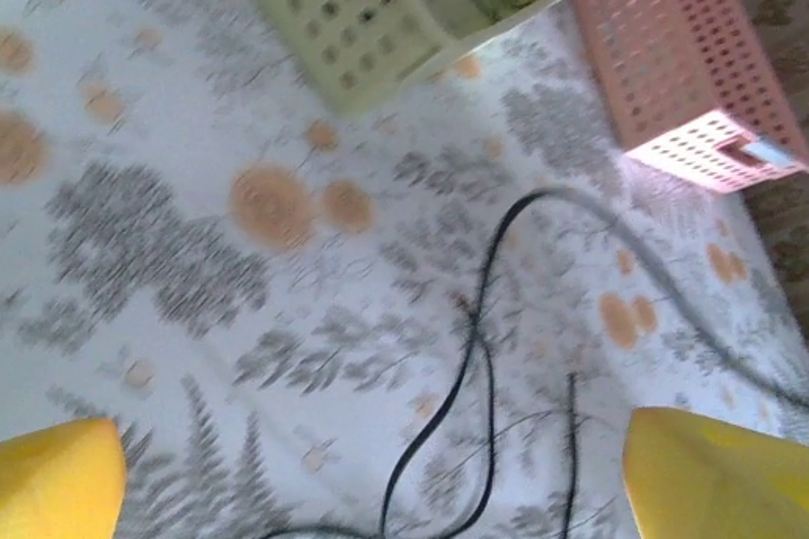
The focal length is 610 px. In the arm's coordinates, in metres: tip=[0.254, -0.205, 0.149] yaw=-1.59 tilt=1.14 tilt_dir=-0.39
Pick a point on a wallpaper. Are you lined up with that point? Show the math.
Wallpaper: at (116, 215)
Spot straight below the gripper: (105, 520)
Gap right in the picture ~ -0.018 m
Gap up in the picture ~ 0.099 m
Picture right, in the arm's axes = (cos(yaw), sin(yaw)) = (cos(-1.59), sin(-1.59)) = (-0.019, -1.000)
Picture up, in the arm's axes = (-sin(yaw), cos(yaw)) = (1.000, -0.019)
Move = gap right * picture right + gap up * picture up = -0.018 * (-0.019, -1.000) + 0.099 * (1.000, -0.019) = (0.099, 0.016) m
New position = tip + move = (0.254, -0.205) + (0.099, 0.016) = (0.353, -0.189) m
Distance to move = sqrt(0.099**2 + 0.016**2) = 0.100 m
Lined up (within 0.02 m)? 0.100 >= 0.02, so no
